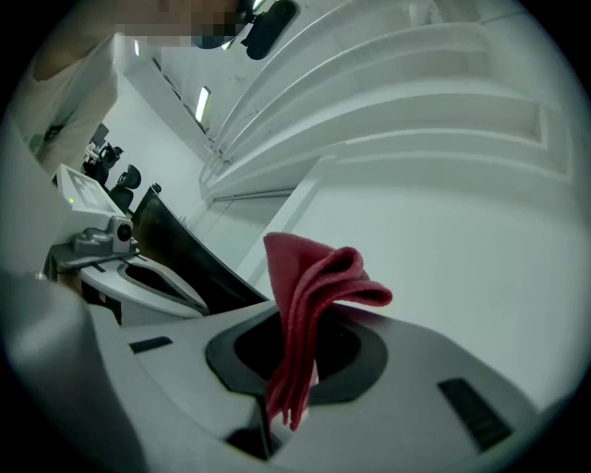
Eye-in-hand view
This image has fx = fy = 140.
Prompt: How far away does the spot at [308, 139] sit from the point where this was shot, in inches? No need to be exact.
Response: ~31 inches

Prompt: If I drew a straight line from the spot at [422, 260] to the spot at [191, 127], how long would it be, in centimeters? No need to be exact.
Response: ~549 centimeters

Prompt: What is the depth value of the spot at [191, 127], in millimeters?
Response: ~2995 millimeters

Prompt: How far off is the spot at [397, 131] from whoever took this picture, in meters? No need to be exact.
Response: ~0.46 meters

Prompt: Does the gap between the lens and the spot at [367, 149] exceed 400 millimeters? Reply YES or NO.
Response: YES

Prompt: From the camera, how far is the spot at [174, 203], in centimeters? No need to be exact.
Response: ~302 centimeters

